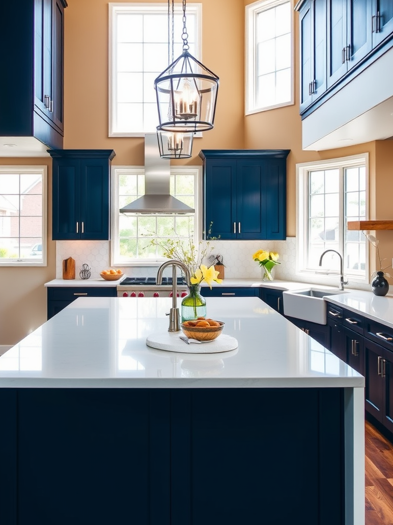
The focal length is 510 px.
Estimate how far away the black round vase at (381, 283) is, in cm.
423.8
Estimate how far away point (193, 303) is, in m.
2.637
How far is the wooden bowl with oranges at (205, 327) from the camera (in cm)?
243.0
